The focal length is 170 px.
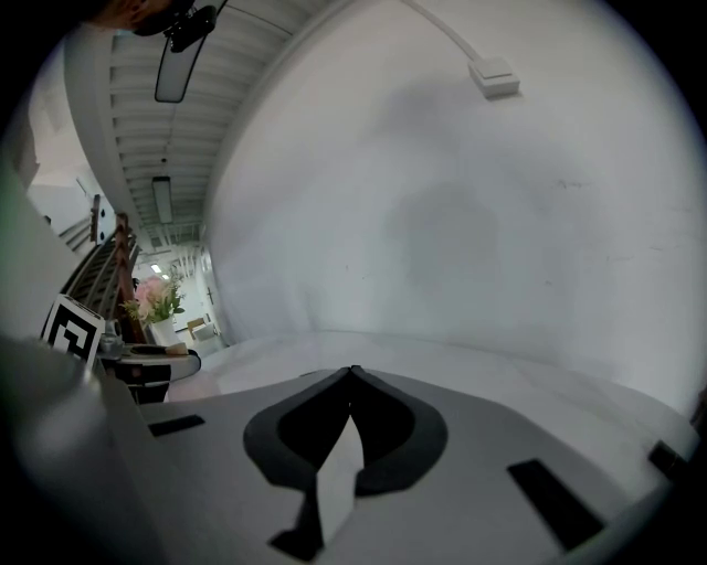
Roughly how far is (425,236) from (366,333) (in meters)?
0.33

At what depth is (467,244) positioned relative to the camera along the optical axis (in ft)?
0.98

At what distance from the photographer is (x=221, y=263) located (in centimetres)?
150.7

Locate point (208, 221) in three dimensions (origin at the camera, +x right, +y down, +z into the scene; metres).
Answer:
(-1.957, -0.856, 1.743)

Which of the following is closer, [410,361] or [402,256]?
[410,361]

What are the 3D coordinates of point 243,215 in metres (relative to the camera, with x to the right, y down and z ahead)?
(-0.717, -0.450, 0.926)

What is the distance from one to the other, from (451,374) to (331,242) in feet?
1.54

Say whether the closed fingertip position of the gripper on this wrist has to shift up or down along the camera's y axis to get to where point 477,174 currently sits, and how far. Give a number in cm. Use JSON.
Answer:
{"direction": "up", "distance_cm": 27.3}

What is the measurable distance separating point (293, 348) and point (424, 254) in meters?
0.47

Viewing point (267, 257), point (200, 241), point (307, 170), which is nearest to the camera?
point (307, 170)

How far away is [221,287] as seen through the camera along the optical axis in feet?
5.65

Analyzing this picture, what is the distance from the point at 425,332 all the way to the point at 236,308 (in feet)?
5.51

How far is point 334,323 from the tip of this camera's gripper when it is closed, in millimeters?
502

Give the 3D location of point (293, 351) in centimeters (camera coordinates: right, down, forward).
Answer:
(-18.6, 20.6, 47.7)

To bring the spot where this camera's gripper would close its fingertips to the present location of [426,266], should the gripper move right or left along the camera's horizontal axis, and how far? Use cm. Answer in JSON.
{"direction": "right", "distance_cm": 17.4}

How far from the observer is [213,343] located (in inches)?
113.39

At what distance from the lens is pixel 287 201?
61.7cm

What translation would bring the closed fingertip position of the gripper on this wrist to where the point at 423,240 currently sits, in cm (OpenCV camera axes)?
(16.5, -15.4, 24.8)

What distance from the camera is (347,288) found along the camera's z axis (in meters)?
0.52

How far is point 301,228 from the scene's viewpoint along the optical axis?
600 mm

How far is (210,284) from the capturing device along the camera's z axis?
7.456 ft

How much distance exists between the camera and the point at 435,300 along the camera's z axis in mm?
364

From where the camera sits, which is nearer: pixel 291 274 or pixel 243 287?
pixel 291 274

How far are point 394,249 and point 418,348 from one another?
9.66 inches

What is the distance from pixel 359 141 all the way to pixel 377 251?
1.036 feet

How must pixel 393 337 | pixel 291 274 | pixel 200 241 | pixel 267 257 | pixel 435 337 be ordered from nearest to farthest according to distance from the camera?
pixel 435 337 → pixel 393 337 → pixel 291 274 → pixel 267 257 → pixel 200 241
